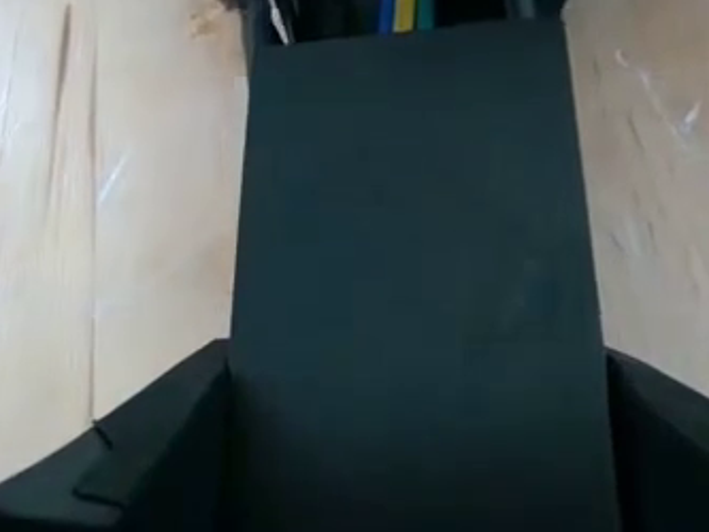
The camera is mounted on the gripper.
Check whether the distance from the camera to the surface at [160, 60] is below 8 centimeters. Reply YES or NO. NO.
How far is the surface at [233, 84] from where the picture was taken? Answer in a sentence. The surface at [233, 84] appears at a camera distance of 16.4 centimeters.
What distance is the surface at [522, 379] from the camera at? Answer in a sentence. The picture puts the surface at [522, 379] at a depth of 8.2 centimeters.
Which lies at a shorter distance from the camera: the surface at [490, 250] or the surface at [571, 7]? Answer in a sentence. Between the surface at [490, 250] and the surface at [571, 7], the one more in the foreground is the surface at [490, 250].
